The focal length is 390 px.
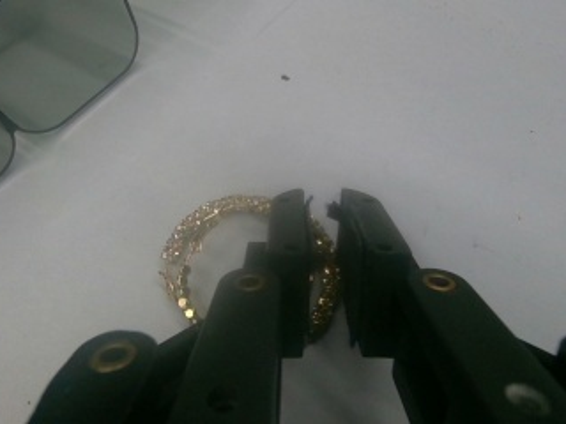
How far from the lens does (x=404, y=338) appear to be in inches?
2.53

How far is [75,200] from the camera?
0.126m

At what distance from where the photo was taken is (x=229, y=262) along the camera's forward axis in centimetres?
11.0

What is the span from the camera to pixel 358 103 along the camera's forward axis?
5.58 inches

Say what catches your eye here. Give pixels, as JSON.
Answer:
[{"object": "gold hoop", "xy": [209, 239]}]

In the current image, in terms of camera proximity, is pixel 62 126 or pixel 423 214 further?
pixel 62 126

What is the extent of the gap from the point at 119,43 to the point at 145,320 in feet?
0.405

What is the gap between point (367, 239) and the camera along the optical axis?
7.5 cm

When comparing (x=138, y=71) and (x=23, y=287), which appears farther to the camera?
(x=138, y=71)

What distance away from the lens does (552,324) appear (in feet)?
0.323

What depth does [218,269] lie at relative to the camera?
0.109 metres

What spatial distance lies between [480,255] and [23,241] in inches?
5.39

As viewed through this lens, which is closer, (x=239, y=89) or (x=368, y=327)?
(x=368, y=327)

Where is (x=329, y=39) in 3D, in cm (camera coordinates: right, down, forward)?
(2.0, -7.3, 16.2)

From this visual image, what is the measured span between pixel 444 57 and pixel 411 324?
0.130m

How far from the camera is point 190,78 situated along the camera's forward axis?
15.4 cm

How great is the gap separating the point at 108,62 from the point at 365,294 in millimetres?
146

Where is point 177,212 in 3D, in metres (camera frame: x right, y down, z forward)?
(-0.033, 0.000, 0.122)
